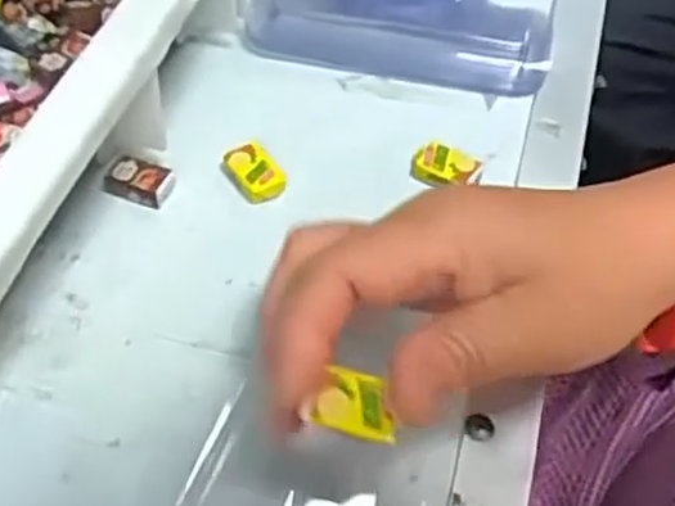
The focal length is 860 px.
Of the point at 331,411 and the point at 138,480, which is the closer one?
the point at 331,411

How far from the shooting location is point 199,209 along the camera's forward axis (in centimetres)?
34.8

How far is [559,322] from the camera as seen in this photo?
250mm

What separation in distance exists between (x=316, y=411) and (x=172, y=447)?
0.07 m

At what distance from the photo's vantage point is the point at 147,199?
0.34 metres

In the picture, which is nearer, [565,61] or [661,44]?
[565,61]

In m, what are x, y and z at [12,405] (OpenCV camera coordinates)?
(-0.112, 0.052, 0.292)

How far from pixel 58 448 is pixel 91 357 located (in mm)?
36

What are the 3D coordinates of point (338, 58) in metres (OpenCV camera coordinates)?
(0.001, -0.090, 0.401)

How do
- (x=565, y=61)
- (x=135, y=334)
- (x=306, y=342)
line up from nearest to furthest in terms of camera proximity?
1. (x=306, y=342)
2. (x=135, y=334)
3. (x=565, y=61)

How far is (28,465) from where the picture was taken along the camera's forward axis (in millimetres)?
278

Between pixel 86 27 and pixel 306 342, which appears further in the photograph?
pixel 86 27

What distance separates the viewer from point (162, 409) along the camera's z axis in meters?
0.29

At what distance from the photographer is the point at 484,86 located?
396 millimetres

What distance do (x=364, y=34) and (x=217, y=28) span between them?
0.07 m

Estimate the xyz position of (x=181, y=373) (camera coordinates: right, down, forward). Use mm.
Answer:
(-55, 43, 304)

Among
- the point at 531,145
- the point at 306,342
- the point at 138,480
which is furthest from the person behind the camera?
the point at 531,145

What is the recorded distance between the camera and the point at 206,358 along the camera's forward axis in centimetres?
30.8

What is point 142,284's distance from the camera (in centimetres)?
32.6

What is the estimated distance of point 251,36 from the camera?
15.80 inches

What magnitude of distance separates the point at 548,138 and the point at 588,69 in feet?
0.20

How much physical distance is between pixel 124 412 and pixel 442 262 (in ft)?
0.41
